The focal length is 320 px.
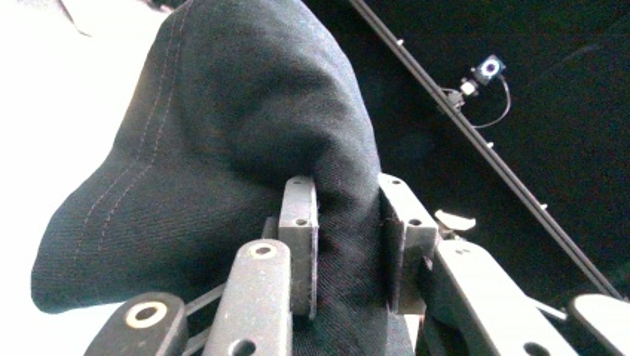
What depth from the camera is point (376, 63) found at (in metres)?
1.411

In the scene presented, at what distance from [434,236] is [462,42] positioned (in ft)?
4.698

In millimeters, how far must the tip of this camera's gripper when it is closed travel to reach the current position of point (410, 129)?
1346

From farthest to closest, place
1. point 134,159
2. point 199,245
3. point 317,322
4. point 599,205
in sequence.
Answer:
point 599,205, point 134,159, point 199,245, point 317,322

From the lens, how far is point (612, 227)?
1.149 metres

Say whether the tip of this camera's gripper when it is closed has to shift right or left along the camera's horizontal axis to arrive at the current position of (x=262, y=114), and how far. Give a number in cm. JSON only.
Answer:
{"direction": "left", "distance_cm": 2.9}

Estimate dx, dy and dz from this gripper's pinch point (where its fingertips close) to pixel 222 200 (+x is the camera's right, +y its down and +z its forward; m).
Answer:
(-0.043, 0.001, 0.001)

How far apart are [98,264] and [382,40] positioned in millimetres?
1433

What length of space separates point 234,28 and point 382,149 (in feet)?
4.438

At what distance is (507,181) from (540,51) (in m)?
0.496

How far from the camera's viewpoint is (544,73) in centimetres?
118.4

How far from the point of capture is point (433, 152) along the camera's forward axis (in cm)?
135.2

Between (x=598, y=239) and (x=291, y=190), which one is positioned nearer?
(x=291, y=190)

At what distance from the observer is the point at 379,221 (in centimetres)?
10.1

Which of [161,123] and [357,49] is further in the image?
[357,49]

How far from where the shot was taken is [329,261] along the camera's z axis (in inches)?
3.55

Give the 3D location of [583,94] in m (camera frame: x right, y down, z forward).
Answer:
(0.960, -0.301, 1.145)

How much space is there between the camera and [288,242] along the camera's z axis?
78 millimetres

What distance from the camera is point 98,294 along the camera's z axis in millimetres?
106

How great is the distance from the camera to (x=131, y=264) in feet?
0.346

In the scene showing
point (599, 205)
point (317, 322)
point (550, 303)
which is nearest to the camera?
point (317, 322)

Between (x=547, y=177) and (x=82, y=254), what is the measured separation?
146.0 cm

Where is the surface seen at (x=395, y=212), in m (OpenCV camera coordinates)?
(0.022, 0.009, 0.087)

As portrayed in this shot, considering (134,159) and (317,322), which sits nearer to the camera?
(317,322)

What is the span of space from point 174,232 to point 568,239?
145.5cm

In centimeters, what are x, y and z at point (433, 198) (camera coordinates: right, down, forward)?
(50.2, 8.5, 137.1)

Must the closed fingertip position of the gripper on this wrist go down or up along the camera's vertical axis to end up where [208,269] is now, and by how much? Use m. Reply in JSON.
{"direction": "down", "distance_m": 0.025}
